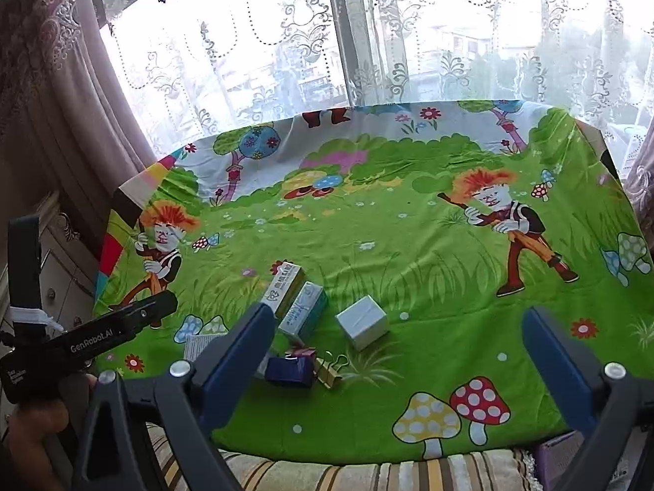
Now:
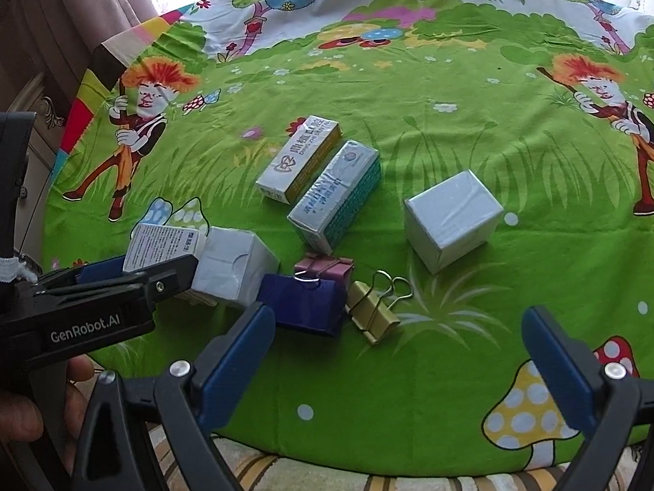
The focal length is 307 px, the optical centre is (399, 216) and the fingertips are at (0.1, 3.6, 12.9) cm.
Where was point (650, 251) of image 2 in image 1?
[511, 318]
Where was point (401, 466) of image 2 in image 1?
[350, 454]
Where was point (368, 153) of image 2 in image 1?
[317, 289]
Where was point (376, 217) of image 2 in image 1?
[326, 323]
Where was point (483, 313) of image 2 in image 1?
[388, 370]
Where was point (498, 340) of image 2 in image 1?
[397, 383]
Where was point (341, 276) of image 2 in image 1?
[310, 355]
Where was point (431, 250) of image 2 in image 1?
[351, 340]
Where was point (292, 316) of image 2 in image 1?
[285, 377]
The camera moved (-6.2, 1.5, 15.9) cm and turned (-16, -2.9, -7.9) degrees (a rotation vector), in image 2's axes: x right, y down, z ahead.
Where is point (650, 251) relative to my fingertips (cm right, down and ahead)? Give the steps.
In image 1: (511, 318)
Lens distortion: too large to triangulate
Depth by eye ~ 17.7 cm
Right of the camera ~ 19.5 cm
Down from the camera ~ 2.8 cm
From the fingertips = (right, down, depth) - fingertips = (19.5, 2.8, 17.7) - (0.1, 3.6, 12.9) = (19.4, -0.8, 4.8) cm
Would closing now pinch that exact spot? no
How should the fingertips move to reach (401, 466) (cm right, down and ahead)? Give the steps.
In image 1: (350, 454)
Lens distortion: too large to triangulate
Depth by eye ~ 12.4 cm
Right of the camera ~ 0.1 cm
Down from the camera ~ 13.5 cm
From the fingertips = (right, down, depth) - fingertips = (0.1, 13.5, 12.4) - (0.1, 3.6, 12.9) = (0.0, 9.9, -0.5) cm
Would closing now pinch that exact spot? no
